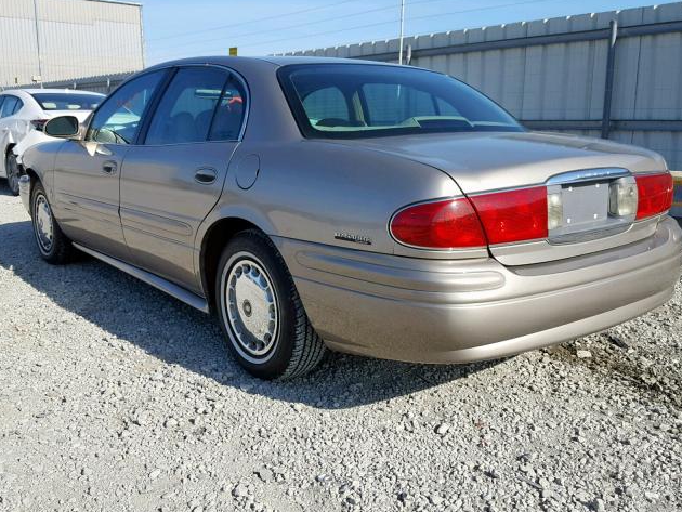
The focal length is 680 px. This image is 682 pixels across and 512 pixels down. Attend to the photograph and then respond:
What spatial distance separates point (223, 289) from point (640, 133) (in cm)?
744

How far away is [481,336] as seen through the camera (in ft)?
8.08

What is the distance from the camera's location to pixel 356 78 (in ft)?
11.3

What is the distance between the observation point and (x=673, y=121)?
28.4 ft

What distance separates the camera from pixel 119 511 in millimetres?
2242

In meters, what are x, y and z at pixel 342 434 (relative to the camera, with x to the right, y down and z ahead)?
(0.01, 0.72, 2.73)

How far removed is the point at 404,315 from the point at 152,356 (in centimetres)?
167

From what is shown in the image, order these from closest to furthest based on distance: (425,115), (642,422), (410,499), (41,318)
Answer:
(410,499) → (642,422) → (425,115) → (41,318)

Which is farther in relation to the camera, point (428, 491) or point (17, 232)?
point (17, 232)

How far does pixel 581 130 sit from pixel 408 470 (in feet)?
27.1

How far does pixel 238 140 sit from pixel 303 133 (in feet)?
1.30

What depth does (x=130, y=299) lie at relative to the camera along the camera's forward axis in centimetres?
452

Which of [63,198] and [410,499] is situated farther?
[63,198]

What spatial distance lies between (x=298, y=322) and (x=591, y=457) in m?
1.28

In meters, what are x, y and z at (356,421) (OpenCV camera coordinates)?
(0.07, 0.69, 2.83)

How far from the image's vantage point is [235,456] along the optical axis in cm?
258

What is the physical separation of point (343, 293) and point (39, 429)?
4.56 feet

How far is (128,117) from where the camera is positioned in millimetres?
4244

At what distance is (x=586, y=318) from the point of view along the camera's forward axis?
2698mm

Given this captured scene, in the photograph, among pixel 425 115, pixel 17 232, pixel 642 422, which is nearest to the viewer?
pixel 642 422

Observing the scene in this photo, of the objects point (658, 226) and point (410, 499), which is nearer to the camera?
point (410, 499)

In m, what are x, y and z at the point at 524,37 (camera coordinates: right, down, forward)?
(2.74, -3.26, 10.07)

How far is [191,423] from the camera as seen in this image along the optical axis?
2.84 metres
